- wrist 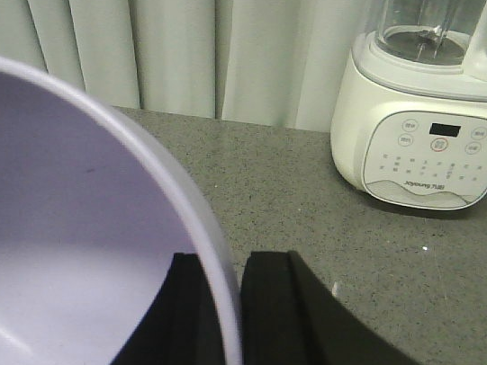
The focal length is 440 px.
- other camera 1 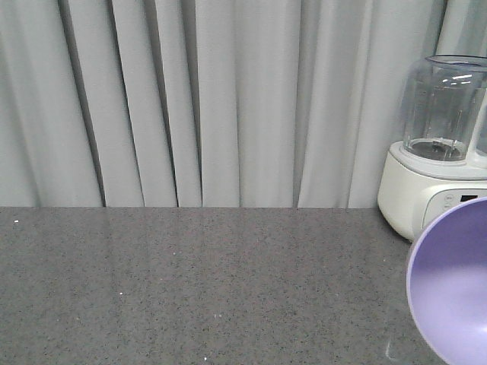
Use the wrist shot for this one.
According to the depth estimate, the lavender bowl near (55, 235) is 157mm from the camera.
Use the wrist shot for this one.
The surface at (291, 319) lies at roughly 92mm from the camera.
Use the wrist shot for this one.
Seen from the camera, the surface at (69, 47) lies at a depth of 708mm.
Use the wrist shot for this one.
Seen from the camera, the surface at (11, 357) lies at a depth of 158mm.
